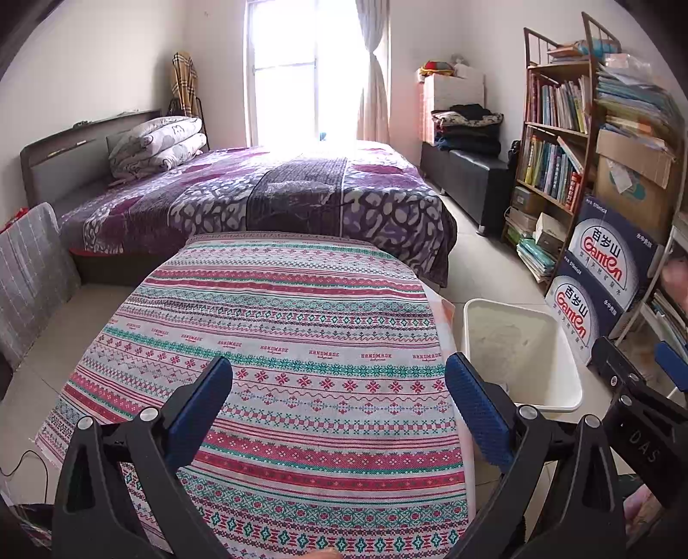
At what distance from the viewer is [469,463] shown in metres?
0.21

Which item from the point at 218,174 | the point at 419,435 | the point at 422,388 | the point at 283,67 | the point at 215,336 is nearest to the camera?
the point at 419,435

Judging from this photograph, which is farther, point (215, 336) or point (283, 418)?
point (215, 336)

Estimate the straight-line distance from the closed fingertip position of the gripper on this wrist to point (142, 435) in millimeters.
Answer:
98

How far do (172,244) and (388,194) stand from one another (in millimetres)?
681

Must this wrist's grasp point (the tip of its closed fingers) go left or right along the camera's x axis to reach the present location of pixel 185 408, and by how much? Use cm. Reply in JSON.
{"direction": "left", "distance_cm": 4.9}

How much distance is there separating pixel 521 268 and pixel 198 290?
1268 mm

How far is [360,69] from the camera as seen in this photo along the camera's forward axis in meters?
1.93

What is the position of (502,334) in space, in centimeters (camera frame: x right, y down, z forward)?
(33.0, 10.1, 45.6)

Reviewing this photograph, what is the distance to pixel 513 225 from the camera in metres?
1.09

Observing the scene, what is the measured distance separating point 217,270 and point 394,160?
929 millimetres

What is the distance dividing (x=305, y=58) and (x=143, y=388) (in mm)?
2903

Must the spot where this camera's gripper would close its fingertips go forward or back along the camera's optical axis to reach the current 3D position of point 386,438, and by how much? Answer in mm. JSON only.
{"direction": "forward", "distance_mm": 120}

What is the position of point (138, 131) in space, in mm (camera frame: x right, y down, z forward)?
(-1297, -989, 1121)

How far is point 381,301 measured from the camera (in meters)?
0.44

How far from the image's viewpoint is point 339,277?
1.606ft

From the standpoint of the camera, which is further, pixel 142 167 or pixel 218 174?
pixel 142 167

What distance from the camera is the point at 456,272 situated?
1.00 metres

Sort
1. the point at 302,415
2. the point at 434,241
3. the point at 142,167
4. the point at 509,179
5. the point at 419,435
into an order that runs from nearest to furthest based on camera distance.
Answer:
1. the point at 419,435
2. the point at 302,415
3. the point at 434,241
4. the point at 509,179
5. the point at 142,167

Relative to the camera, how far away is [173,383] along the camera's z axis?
0.968 ft

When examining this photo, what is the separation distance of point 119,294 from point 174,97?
2.10m

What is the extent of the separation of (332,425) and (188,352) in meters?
0.24

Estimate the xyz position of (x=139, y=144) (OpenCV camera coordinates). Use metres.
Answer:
(-1.283, -0.902, 1.154)

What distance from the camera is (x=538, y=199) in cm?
94.3

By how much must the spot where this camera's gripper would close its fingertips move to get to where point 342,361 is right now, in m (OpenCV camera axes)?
(0.005, 0.067, 0.212)

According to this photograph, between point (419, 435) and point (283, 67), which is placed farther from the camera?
point (283, 67)

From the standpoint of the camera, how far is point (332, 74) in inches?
79.04
